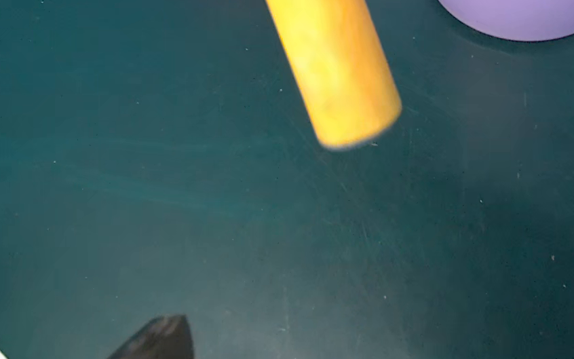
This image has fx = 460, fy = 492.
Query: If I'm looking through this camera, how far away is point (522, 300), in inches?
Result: 10.0
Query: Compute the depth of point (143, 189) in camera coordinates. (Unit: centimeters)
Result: 36.1
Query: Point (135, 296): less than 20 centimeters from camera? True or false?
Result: False
